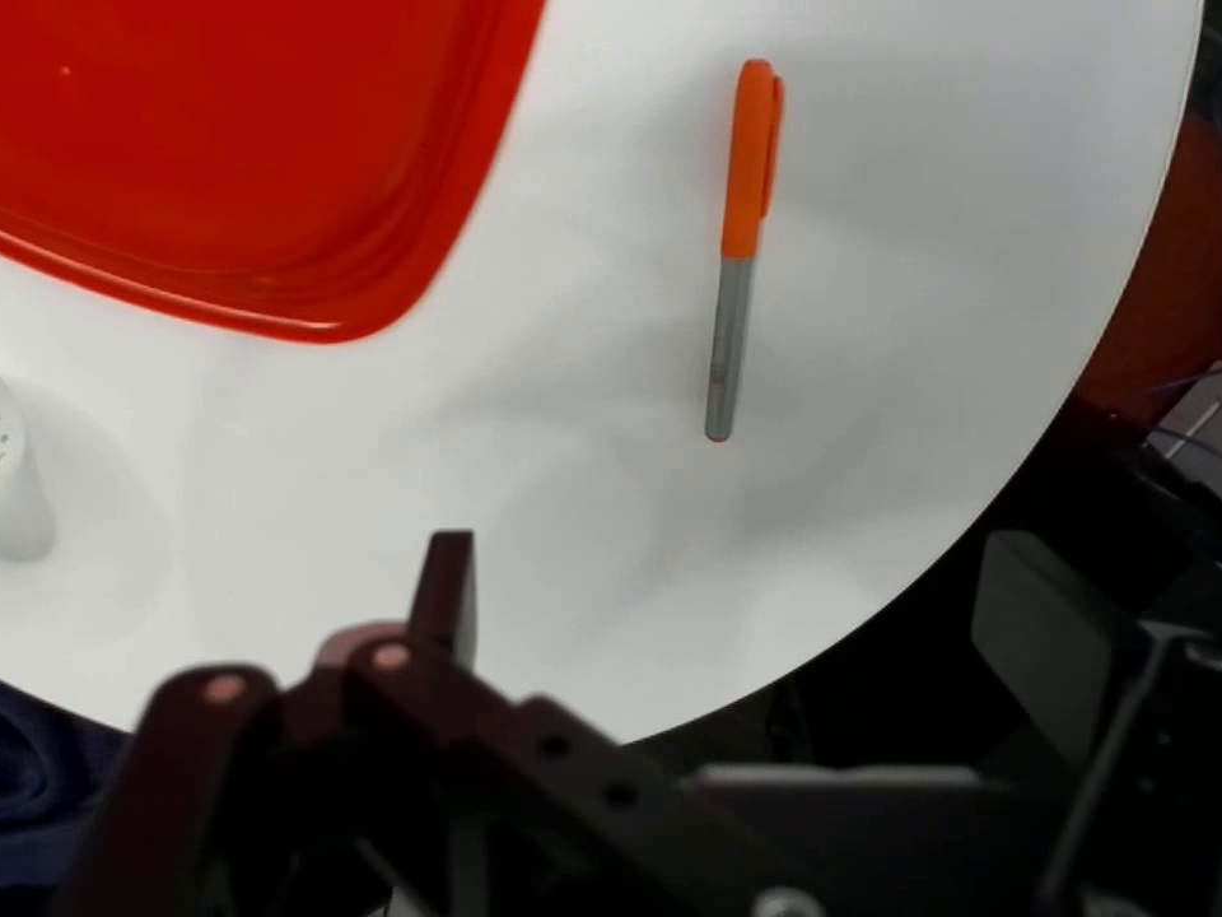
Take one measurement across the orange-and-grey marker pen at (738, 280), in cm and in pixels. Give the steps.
Physical span ≈ 14.3 cm
Edges: (720, 442), (763, 60)
Span in the image = sqrt((763 - 720)^2 + (442 - 60)^2) = 384 px
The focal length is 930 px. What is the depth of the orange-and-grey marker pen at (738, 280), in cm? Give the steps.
Distance from the camera = focal length * physical span / span in the image = 930 * 14.3 / 384 = 34.6 cm
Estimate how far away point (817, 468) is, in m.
0.386
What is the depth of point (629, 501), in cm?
39.9
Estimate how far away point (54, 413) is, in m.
0.388
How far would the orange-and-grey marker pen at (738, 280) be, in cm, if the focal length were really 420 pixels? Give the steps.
Distance from the camera = focal length * physical span / span in the image = 420 * 14.3 / 384 = 15.6 cm
